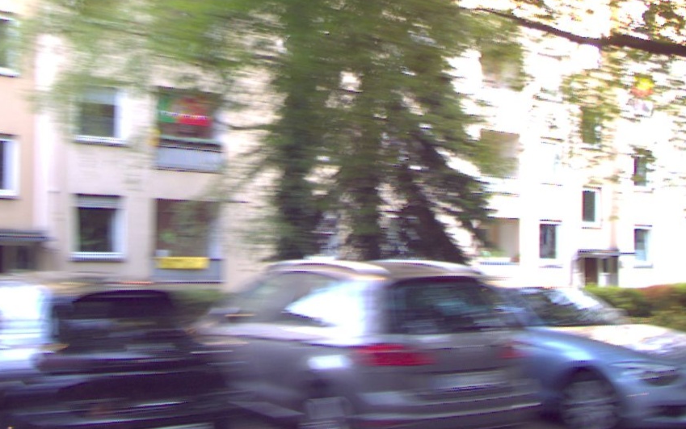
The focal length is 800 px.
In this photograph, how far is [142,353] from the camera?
15.9 feet

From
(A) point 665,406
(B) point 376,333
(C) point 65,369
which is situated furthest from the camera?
(A) point 665,406

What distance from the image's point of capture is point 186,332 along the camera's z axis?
524cm

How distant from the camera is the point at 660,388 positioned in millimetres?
7332

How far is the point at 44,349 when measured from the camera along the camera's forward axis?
472 cm

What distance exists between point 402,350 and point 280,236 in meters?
8.67

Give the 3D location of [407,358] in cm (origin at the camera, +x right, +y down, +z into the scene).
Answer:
(47, 103, 595)

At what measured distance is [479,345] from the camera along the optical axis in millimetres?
6217

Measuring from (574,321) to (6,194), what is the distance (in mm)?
14263

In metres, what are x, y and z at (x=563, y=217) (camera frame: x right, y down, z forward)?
(7.70, 0.13, 29.26)

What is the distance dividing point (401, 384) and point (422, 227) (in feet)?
37.7

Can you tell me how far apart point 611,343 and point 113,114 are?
1492 centimetres

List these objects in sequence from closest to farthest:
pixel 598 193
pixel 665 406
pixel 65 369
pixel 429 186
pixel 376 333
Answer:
pixel 65 369
pixel 376 333
pixel 665 406
pixel 429 186
pixel 598 193

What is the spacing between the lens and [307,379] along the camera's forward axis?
6.51 meters

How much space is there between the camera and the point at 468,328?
6.24 meters

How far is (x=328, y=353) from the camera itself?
627 cm

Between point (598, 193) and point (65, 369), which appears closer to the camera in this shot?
point (65, 369)

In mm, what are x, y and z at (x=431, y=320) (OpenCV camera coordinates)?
(649, 772, 6093)

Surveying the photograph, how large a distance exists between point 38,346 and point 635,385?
520 centimetres

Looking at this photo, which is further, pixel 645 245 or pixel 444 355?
pixel 645 245

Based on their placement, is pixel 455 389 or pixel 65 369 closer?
pixel 65 369

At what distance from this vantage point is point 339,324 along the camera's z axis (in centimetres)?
621

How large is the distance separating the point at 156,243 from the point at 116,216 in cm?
196
